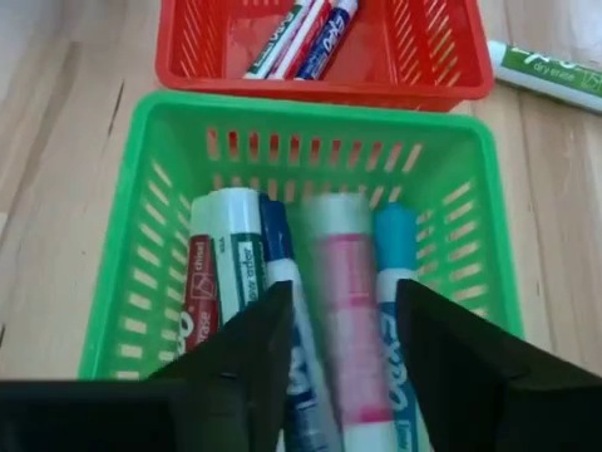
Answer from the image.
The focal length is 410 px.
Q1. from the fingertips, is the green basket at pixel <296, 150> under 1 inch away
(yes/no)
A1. No.

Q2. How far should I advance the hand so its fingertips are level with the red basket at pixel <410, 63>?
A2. 11.0 centimeters.

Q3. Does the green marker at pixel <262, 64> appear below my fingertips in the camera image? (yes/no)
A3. No.

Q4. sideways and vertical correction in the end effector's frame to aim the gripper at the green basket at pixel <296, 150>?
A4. 1.5 centimeters to the left, 3.3 centimeters up.

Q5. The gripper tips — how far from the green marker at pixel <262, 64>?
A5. 12.7 centimeters.

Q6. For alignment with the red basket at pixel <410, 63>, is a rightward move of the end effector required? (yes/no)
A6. Yes.

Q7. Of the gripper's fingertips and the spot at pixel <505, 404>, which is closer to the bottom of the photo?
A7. The spot at pixel <505, 404>.

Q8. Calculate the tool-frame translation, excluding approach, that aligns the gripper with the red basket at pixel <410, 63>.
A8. 3.6 centimeters to the right, 6.4 centimeters up.

